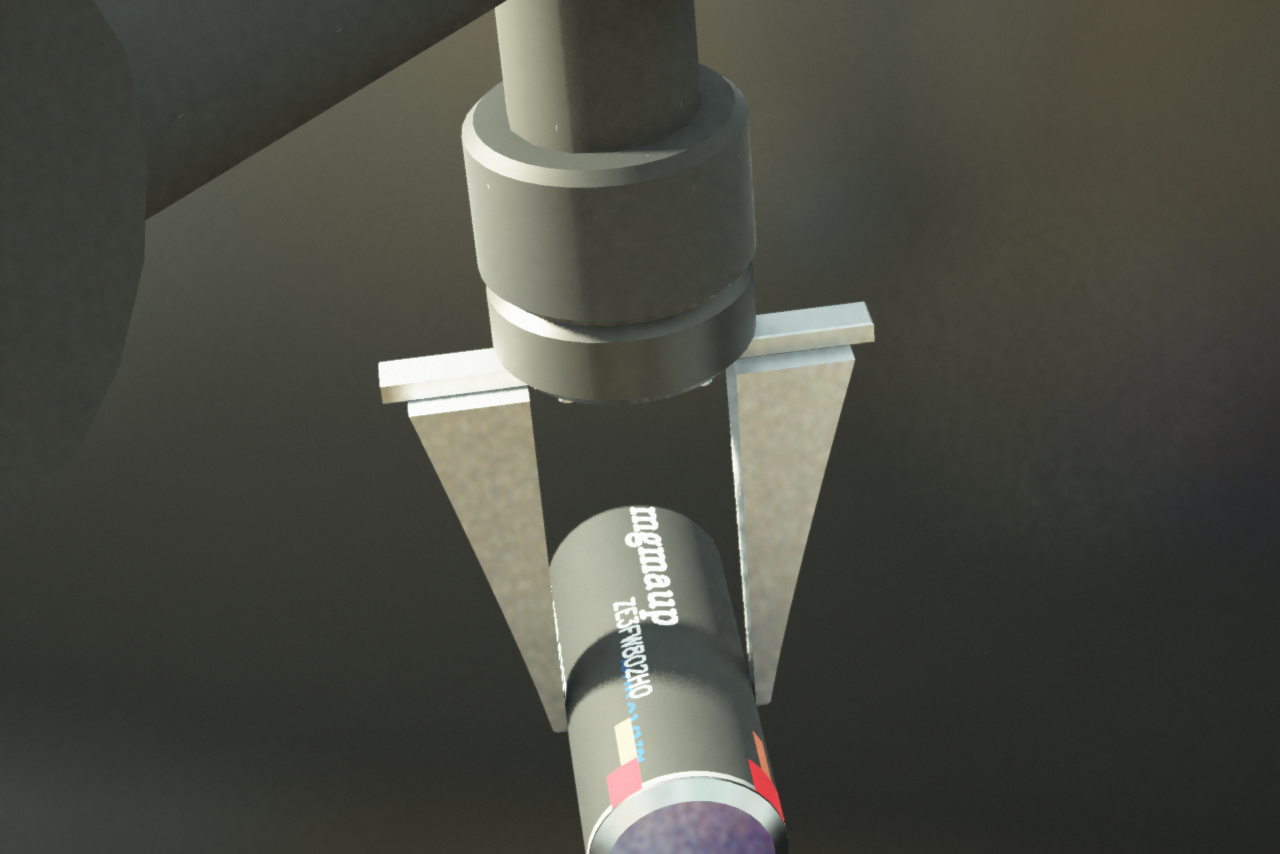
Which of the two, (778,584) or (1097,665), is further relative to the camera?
(1097,665)

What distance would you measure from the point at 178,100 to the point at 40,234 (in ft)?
0.199

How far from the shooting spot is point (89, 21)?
12.17 inches

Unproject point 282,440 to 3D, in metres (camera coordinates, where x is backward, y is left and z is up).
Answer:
(-0.995, 0.133, -0.005)

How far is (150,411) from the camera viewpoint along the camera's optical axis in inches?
39.45

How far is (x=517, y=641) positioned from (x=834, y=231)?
0.242 metres

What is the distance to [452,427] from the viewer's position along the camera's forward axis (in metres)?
0.683

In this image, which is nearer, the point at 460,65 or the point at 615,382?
the point at 615,382

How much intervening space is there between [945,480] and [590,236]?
337 millimetres

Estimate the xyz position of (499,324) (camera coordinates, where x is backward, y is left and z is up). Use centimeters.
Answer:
(-66.9, 3.5, 2.6)

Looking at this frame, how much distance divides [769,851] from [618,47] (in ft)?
0.714

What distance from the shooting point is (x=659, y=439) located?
0.960 meters

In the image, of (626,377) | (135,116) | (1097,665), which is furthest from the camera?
(1097,665)

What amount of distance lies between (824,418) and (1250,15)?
9.64 inches

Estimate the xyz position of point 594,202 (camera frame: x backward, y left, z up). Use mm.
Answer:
(-628, 11, 53)

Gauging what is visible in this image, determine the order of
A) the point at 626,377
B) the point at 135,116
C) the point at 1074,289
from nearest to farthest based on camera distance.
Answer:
the point at 135,116 < the point at 626,377 < the point at 1074,289

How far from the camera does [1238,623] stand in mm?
941

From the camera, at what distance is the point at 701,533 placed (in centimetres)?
79.7

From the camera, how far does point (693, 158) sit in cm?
63.2

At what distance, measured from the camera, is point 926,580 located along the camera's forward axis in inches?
37.83

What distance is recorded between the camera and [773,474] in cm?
70.5

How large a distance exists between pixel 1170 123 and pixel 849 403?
0.493 ft
